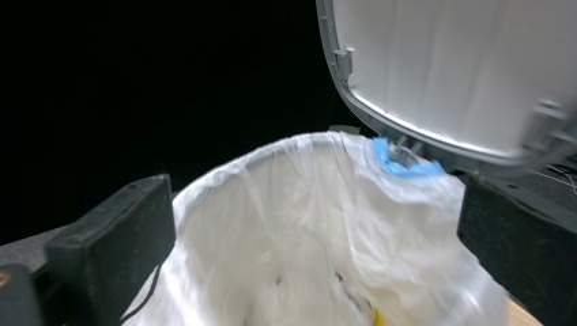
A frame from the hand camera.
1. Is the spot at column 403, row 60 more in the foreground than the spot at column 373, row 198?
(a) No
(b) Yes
b
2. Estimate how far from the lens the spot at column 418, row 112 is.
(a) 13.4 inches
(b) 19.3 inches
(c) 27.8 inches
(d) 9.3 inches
d
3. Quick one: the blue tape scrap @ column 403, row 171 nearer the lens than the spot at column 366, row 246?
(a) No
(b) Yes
b
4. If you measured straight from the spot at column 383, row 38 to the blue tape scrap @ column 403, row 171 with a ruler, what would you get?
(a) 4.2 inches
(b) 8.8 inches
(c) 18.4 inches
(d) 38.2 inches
a
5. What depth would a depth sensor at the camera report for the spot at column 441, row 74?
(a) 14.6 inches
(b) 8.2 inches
b
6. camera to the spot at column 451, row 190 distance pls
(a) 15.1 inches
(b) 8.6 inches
b
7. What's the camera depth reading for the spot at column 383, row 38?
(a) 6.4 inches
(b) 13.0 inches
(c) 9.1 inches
c
